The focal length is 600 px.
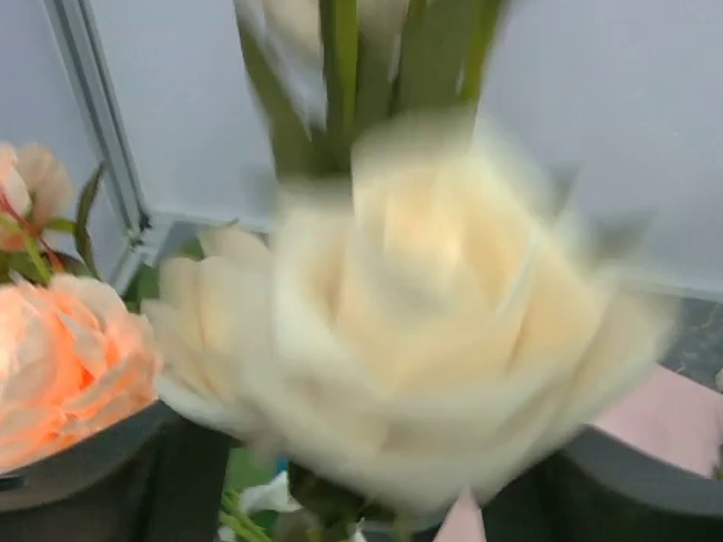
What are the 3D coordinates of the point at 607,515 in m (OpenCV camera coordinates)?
(0.030, 0.030, 0.073)

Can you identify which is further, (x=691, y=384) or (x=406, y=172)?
(x=691, y=384)

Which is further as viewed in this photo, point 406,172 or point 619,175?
point 619,175

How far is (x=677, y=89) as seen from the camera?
58.0 cm

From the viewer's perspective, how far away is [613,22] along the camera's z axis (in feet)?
1.78

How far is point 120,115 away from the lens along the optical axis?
0.69 metres

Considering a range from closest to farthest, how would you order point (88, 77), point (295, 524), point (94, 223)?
1. point (295, 524)
2. point (88, 77)
3. point (94, 223)

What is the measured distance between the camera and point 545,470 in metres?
0.09

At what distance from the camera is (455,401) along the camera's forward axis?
0.09 meters

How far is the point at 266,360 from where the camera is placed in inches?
3.60

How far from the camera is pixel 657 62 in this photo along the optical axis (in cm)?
56.3

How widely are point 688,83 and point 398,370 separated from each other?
605mm

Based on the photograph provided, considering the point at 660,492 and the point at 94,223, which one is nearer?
the point at 660,492

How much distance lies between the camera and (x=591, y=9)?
1.767ft

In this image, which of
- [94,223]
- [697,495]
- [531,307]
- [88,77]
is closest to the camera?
[697,495]

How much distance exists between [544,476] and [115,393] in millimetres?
131

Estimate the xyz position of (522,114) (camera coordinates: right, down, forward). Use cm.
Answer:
(16.4, -15.9, 62.0)

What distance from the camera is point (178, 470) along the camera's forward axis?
10.8 cm

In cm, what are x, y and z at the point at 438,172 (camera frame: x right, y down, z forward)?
(1.2, -1.6, 9.6)

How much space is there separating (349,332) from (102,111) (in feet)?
2.19

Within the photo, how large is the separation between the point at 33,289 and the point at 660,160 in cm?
62.8

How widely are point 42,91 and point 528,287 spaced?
24.15 inches

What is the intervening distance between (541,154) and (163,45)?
41.0 centimetres
